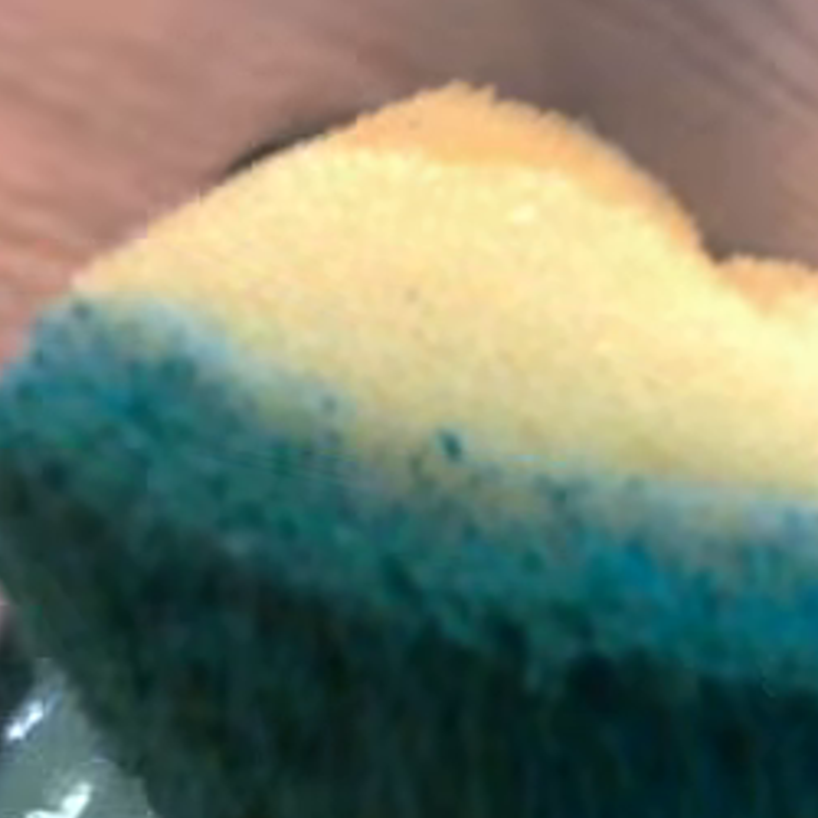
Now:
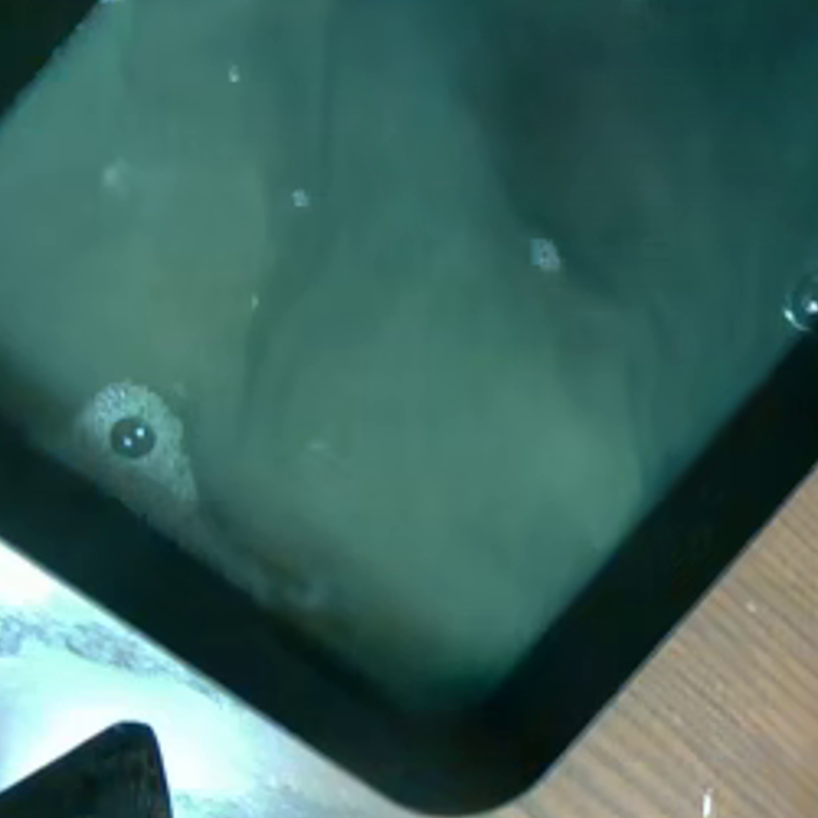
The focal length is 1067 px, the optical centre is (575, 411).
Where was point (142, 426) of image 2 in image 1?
out of view
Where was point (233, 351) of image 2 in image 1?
out of view
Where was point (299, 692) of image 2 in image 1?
out of view
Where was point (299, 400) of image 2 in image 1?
out of view
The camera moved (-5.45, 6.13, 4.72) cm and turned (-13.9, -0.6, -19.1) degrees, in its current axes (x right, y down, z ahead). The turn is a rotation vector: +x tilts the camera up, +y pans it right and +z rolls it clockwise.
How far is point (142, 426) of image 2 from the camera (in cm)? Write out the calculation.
Same point in image 1: out of view, so can't triangulate
Estimated depth: about 24.3 cm
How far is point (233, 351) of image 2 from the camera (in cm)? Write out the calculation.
Same point in image 1: out of view, so can't triangulate
Estimated depth: about 24.4 cm
